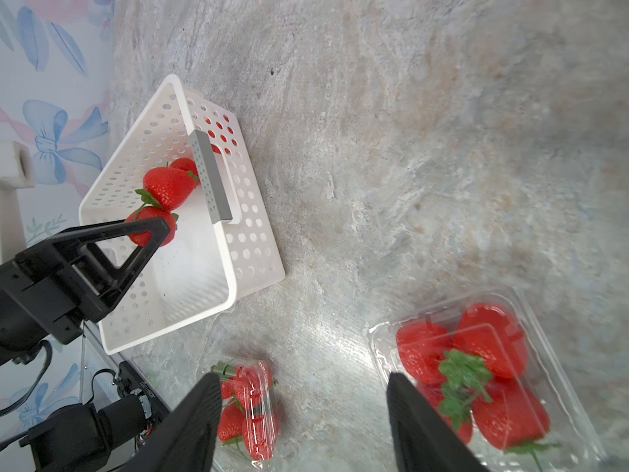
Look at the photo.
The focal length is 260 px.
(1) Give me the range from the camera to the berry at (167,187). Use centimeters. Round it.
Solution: 25 cm
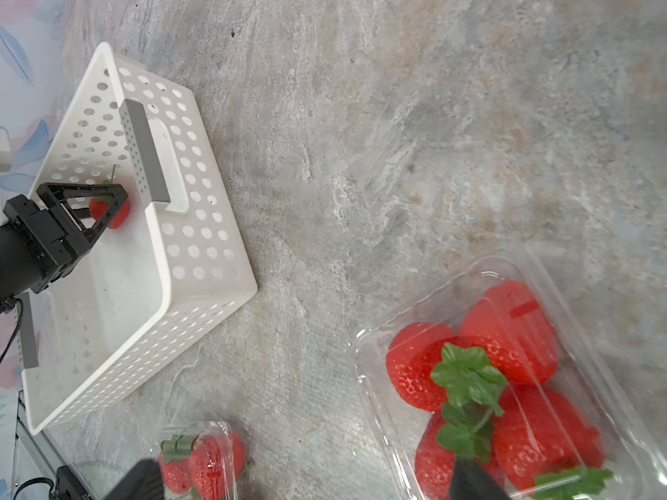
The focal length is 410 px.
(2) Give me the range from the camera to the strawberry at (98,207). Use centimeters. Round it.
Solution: 42 cm
